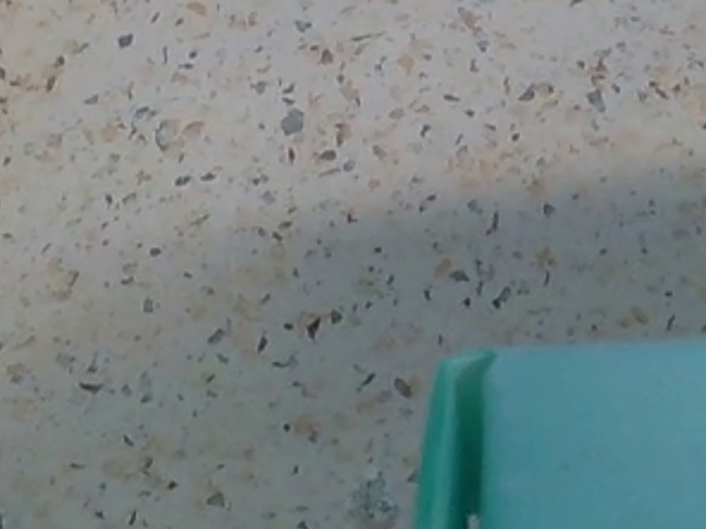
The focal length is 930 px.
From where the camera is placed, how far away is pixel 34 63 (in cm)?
19.0

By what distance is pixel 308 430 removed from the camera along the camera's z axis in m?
0.152

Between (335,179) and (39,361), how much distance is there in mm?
60

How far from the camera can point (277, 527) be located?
14.7cm

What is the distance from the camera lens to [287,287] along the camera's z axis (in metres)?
0.162

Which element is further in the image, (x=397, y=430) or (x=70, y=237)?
(x=70, y=237)

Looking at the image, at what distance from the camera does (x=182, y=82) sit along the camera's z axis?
18.2cm

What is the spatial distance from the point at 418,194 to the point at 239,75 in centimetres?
4.3

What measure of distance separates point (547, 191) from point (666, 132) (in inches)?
0.92

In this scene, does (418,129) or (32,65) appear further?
(32,65)

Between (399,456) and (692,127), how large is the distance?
0.076 metres

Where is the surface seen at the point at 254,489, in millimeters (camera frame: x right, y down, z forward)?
(-16, 36, 150)

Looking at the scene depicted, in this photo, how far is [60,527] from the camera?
0.154m

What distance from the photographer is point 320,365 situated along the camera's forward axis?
0.155 metres

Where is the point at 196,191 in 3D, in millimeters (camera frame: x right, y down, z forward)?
(-27, -13, 172)

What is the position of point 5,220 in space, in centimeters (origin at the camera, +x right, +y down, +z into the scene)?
(-6.3, -0.8, 17.8)

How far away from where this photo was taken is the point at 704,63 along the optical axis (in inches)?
6.38

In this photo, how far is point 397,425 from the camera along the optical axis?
0.149 m

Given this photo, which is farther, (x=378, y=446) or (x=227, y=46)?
(x=227, y=46)

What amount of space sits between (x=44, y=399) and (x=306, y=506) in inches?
1.97
